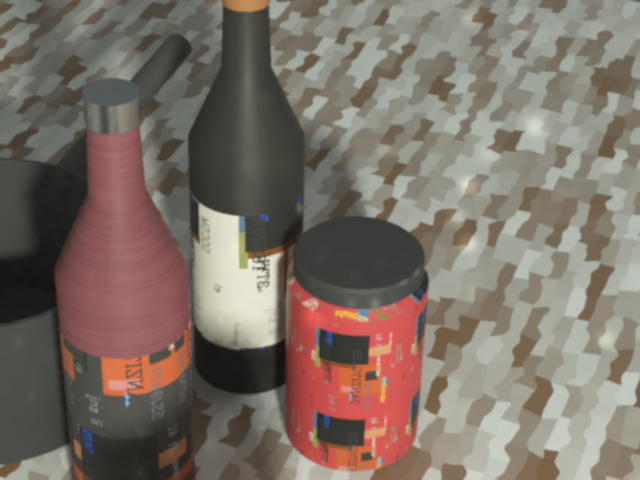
Order the jar @ (355, 342) and point (46, 232) by distance to the camera: which is closest? Reply in plain English.
Answer: Comparing the jar @ (355, 342) and point (46, 232), the smaller distance from the camera belongs to the jar @ (355, 342).
What's the z-distance of the bottle @ (124, 311) from the camera? A rough figure will do. Reply in plain English.
Answer: The bottle @ (124, 311) sits 858 mm from the camera.
distance camera point (245, 393)
A rough figure will do. Reply in plain English.
Answer: The camera sees point (245, 393) at a depth of 1082 mm.
ok so point (453, 443) and point (565, 11), which one is further away from the camera in this shot
Reply in plain English.
Answer: Ranking point (453, 443) and point (565, 11) by depth, the farther comes out as point (565, 11).
Say the depth of point (415, 426). A rough figure will do. Reply in plain English.
Answer: The camera sees point (415, 426) at a depth of 1031 mm.
In this picture, how far from the camera is point (12, 199)? A rough figure will do. Reply in plain English.
Answer: Judging by eye, point (12, 199) is 1127 mm from the camera.
How far does the bottle @ (124, 311) sit from the jar @ (355, 342)? A rough figure will do. Reply in plain English.
Answer: The jar @ (355, 342) and the bottle @ (124, 311) sit about 161 mm from each other.
